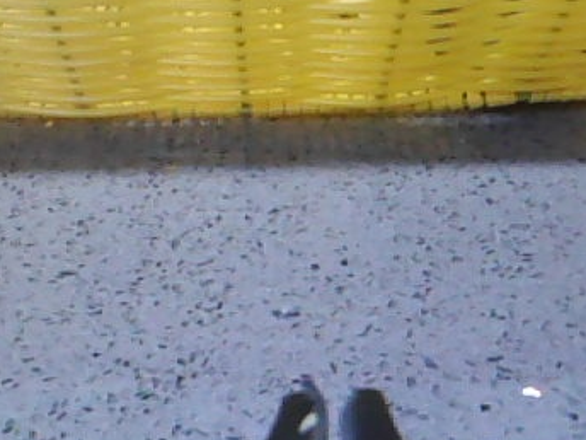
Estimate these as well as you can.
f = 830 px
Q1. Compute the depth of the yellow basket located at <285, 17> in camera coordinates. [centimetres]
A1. roughly 21.2 cm

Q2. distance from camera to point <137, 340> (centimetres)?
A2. roughly 19.1 cm

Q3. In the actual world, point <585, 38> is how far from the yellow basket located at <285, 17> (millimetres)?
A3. roughly 81 mm

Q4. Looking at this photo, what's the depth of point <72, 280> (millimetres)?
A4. roughly 207 mm

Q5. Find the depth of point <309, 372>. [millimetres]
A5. roughly 183 mm

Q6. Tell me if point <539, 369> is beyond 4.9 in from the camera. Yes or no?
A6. yes

